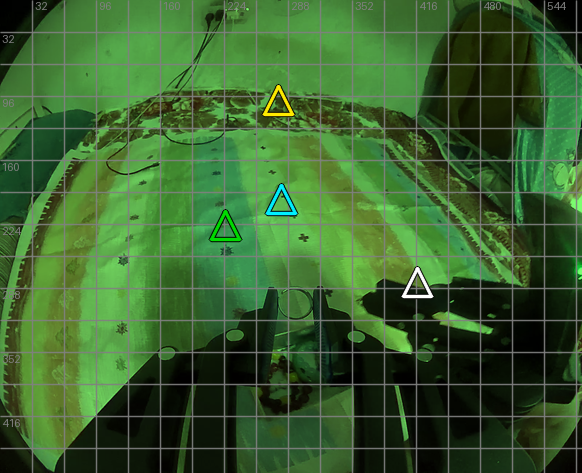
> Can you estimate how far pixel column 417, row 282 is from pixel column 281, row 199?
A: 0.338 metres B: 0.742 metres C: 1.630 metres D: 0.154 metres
A
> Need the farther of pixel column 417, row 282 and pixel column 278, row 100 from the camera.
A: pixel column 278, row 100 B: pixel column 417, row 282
A
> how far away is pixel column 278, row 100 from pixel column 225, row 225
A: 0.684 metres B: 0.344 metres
A
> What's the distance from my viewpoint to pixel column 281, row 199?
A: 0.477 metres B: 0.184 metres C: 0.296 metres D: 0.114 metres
A
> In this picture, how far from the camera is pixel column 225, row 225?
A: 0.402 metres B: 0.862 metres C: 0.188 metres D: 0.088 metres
A
